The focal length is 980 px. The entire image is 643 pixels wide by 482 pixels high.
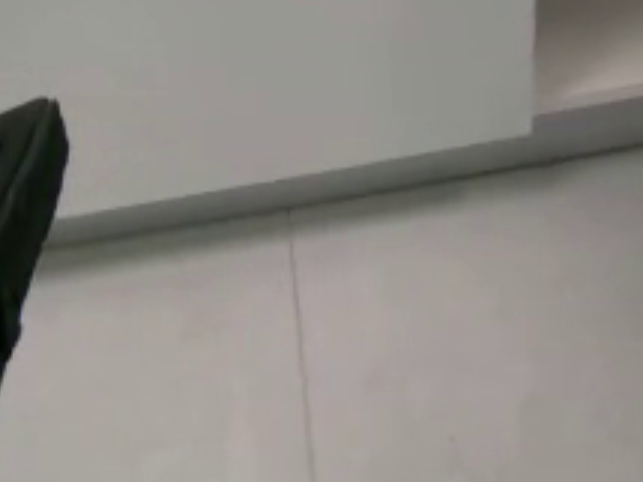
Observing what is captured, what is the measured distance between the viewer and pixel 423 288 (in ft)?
2.76

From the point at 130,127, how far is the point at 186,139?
4.3 centimetres

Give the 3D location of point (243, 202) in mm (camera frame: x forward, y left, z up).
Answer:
(897, 69, 36)

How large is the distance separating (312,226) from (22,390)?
283 mm

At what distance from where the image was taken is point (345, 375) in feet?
2.64

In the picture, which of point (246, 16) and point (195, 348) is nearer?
point (246, 16)

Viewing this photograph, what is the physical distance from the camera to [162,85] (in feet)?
2.25

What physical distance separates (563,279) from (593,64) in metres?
0.18

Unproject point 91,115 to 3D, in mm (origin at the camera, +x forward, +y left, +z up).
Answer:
(703, 162, 89)

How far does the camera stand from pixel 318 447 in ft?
2.54

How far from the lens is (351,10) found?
2.130 ft

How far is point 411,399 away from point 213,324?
18.5 cm

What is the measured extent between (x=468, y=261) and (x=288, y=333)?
16.6 centimetres

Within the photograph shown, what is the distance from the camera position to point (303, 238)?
2.922 ft

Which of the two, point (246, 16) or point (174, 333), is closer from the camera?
point (246, 16)

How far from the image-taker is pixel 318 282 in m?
0.86

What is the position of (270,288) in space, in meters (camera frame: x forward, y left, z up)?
(0.864, 0.043, -0.041)

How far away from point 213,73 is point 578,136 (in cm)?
36.3

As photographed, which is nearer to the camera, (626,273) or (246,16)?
(246,16)

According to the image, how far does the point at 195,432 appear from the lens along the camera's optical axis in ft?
2.62

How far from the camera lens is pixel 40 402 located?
834mm
